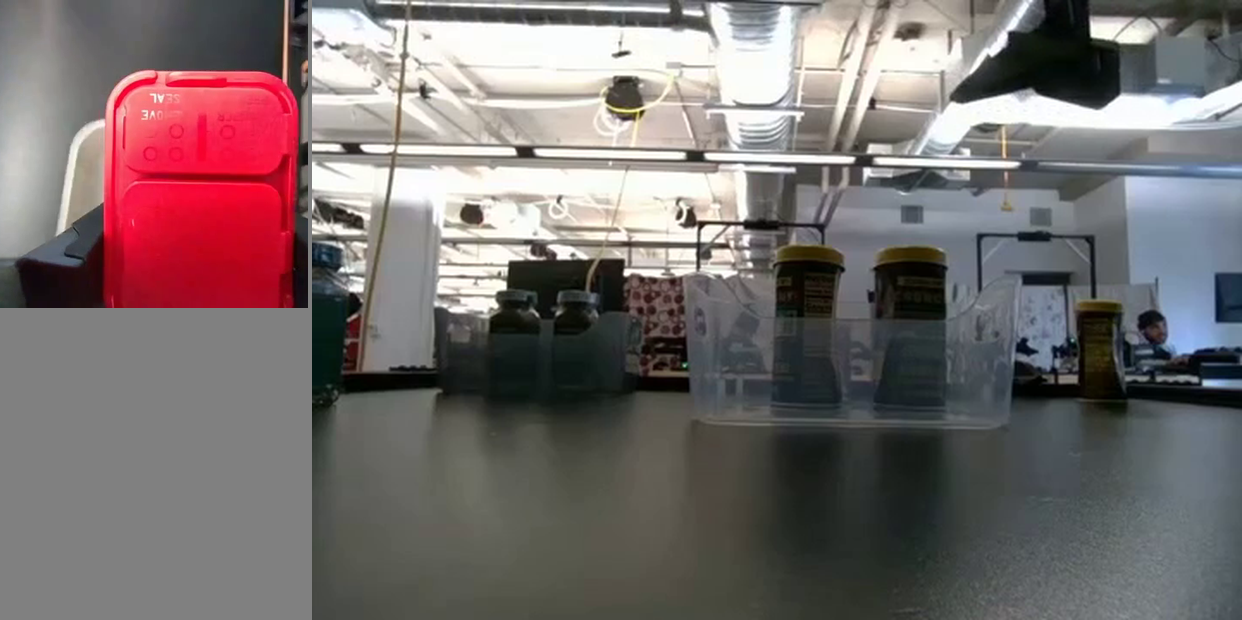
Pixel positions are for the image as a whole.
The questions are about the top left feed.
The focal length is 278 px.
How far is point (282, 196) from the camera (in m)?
0.07
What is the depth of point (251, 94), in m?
0.06
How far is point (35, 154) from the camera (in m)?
0.25
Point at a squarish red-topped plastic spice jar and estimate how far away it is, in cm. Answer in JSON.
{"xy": [199, 193], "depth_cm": 6.4}
